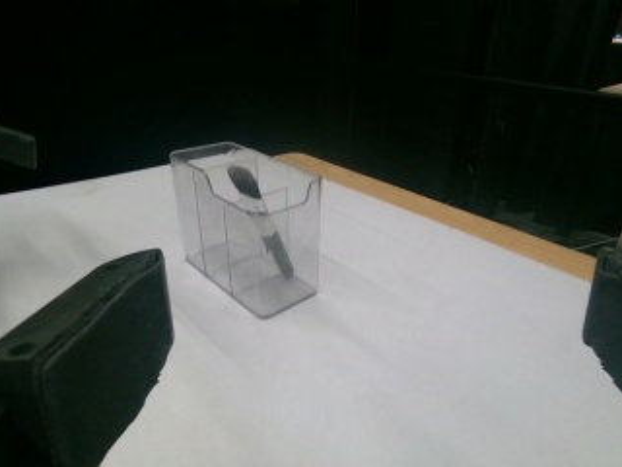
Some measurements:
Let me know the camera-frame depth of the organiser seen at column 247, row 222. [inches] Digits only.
11.6

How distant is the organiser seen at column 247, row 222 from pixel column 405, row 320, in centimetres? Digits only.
14.2

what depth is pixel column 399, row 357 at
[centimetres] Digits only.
29.1

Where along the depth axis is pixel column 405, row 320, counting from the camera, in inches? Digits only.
12.8

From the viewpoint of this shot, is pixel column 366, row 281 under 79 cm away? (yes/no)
yes

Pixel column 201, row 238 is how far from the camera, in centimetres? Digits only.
36.1

